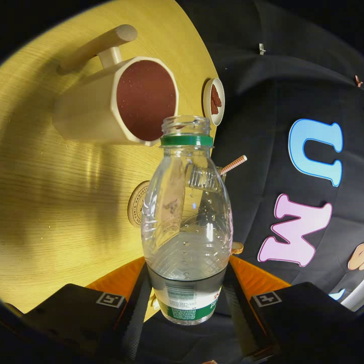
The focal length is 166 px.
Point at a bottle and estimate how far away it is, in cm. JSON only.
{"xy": [188, 222], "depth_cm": 9.2}
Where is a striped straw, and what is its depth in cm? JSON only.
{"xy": [234, 164], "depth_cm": 34.7}
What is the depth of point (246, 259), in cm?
65.6
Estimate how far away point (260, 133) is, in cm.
62.8
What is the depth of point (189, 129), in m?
0.089
